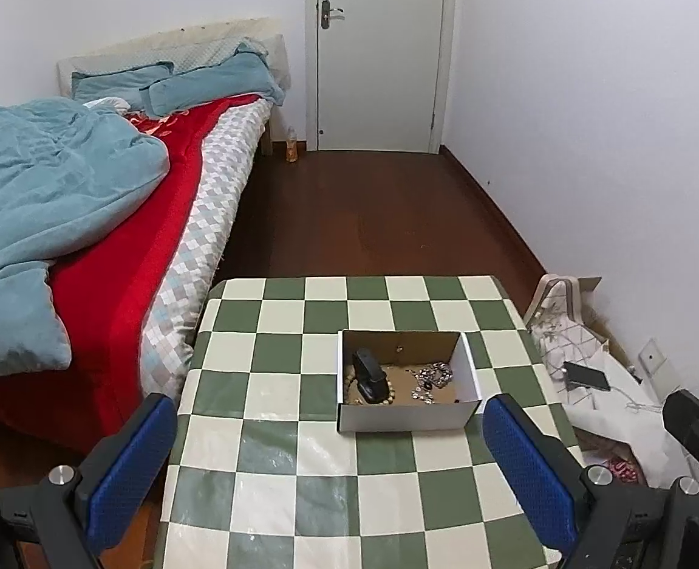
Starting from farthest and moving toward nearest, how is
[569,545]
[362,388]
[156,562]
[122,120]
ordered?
[122,120] > [362,388] > [156,562] > [569,545]

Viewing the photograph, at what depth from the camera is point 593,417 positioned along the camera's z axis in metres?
0.703

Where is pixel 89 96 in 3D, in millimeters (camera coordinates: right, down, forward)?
(-1636, -1209, 1725)

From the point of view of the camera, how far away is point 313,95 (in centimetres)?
217.9

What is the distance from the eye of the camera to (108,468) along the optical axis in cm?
6.8

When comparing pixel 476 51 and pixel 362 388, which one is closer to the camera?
pixel 362 388

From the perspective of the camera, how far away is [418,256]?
155.6 centimetres

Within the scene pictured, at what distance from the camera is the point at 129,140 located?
32.65 inches

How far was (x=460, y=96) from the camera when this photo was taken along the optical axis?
2.072 m

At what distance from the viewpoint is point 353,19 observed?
1.872 metres

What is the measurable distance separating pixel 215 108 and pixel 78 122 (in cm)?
73.1

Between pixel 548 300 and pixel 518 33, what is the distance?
4.125ft

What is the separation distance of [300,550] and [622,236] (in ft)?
3.804

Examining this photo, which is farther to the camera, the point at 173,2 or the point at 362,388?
the point at 173,2

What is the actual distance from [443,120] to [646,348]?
80.79 inches

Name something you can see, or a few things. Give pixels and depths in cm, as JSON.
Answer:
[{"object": "bed", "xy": [93, 263], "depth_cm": 60.9}, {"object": "closed white door", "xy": [380, 14], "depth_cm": 185.7}, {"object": "desk", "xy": [264, 488], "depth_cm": 39.3}, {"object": "open white cardboard box", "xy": [406, 416], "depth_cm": 44.1}, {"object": "crumpled blue blanket", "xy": [21, 214], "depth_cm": 51.5}]

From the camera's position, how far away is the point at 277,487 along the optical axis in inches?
15.62

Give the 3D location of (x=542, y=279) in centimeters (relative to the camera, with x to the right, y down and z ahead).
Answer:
(54.7, -1.3, 96.0)
